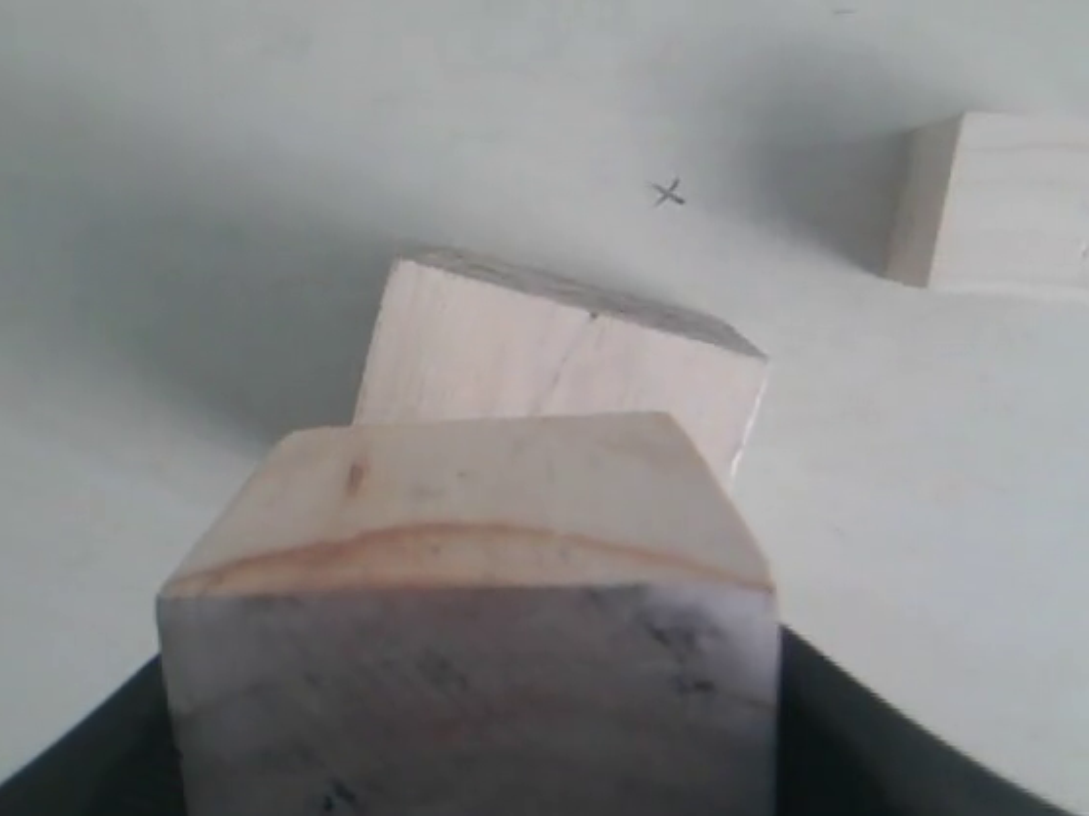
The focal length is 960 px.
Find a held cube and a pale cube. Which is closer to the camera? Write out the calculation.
Held cube: at (465, 686), depth ≈ 8.9 cm
Pale cube: at (994, 194), depth ≈ 21.3 cm
Depths: 8.9 < 21.3
Closer: held cube
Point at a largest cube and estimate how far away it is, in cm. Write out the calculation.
Pixel: (551, 373)
Endpoints: (373, 332), (762, 396)
Apparent size = √((762 − 373)² + (396 − 332)²) = 394 px
True size ≈ 8.0 cm
Depth = focal length × true size / apparent size = 960 × 8.0 / 394 = 19.5 cm
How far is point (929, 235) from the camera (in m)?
0.222
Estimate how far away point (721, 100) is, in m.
0.255
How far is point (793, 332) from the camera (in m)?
0.263
